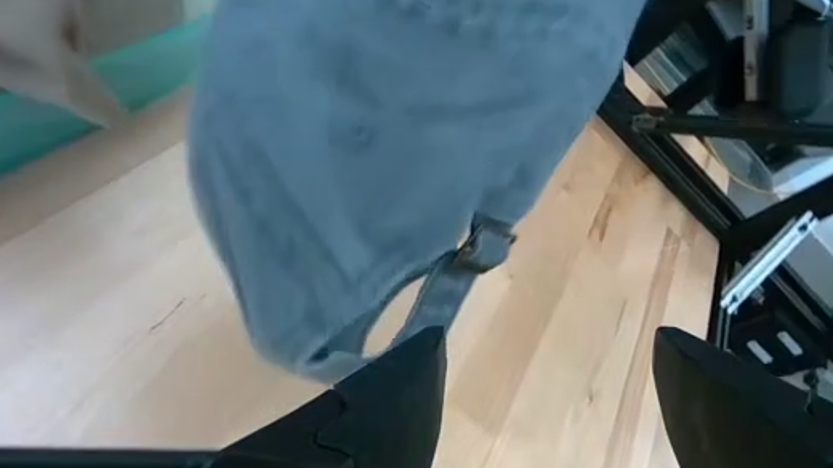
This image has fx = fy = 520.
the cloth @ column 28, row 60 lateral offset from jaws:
Left: 7in.
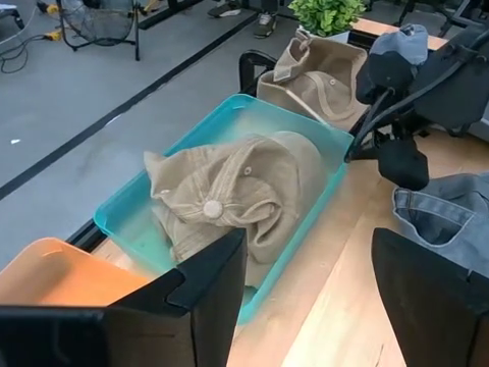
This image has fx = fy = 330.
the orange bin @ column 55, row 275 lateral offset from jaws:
Left: 9in.
